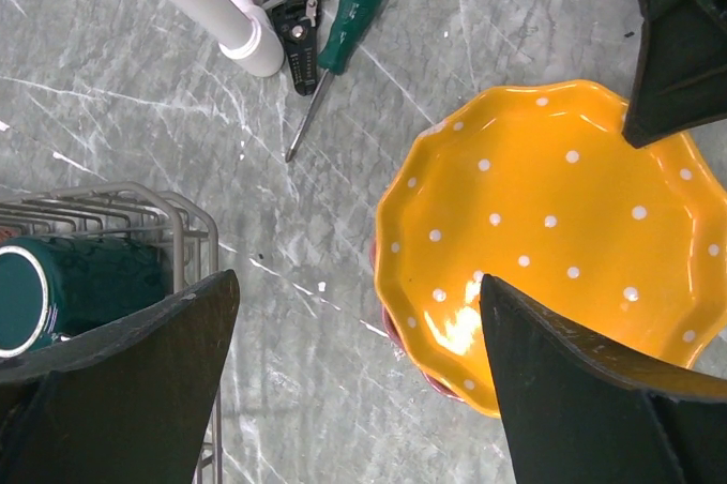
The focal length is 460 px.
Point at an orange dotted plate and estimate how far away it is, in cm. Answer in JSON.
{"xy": [527, 200], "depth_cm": 27.7}
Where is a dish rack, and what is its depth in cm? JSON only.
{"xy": [108, 210], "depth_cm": 39.0}
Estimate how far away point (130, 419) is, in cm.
8.5
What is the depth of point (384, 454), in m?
0.32
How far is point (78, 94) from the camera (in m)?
0.41
